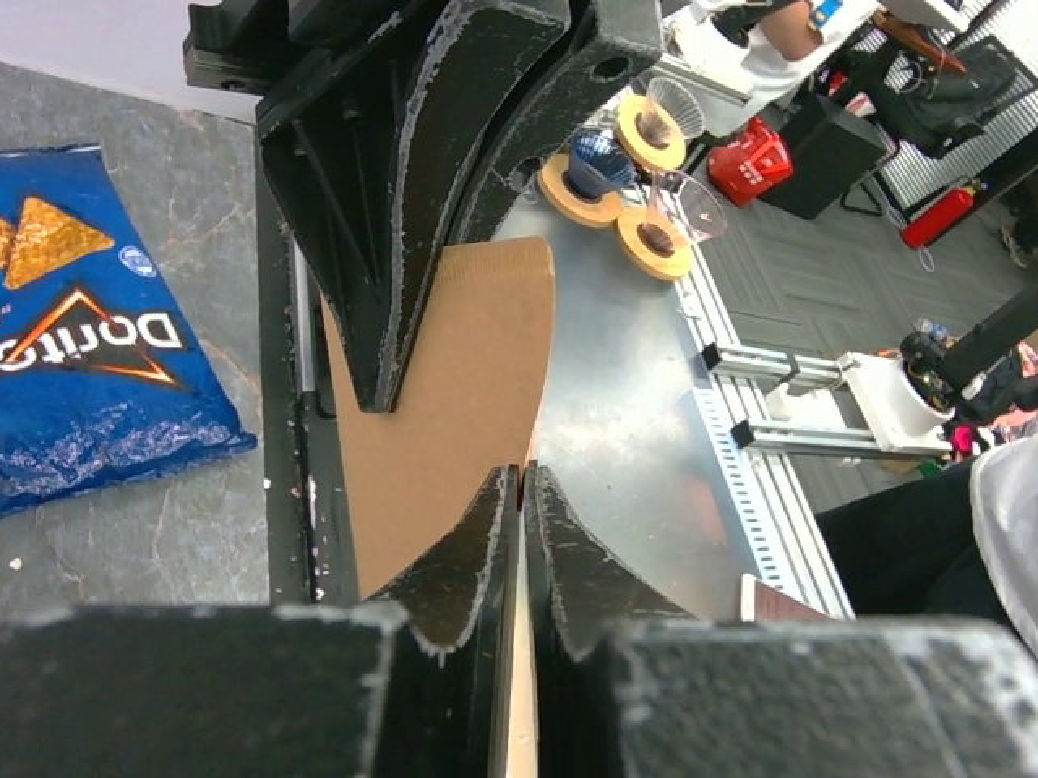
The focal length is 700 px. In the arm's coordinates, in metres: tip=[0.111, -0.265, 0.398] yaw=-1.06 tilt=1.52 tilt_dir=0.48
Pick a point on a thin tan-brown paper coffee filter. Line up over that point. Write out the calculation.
Thin tan-brown paper coffee filter: pixel (463, 389)
Where the gripper would land: (245, 759)
Offset right in the picture ≈ -0.009 m, after correcting for the viewing angle (in raw pixels, the point is right of the landing spot)
Offset up in the picture ≈ 0.029 m
Picture right, in the arm's axes = (cos(yaw), sin(yaw)) = (cos(-1.06), sin(-1.06)) = (0.489, -0.872)
Picture up, in the arm's axes = (-sin(yaw), cos(yaw)) = (0.872, 0.489)
Move = offset right × picture right + offset up × picture up = -0.009 × (0.489, -0.872) + 0.029 × (0.872, 0.489) = (0.021, 0.022) m
Goal = tip + move = (0.111, -0.265) + (0.021, 0.022) = (0.132, -0.243) m
Length of the move = √(0.021² + 0.022²) = 0.030 m
Already lined up (within 0.02 m)? 0.030 ≥ 0.02, so no
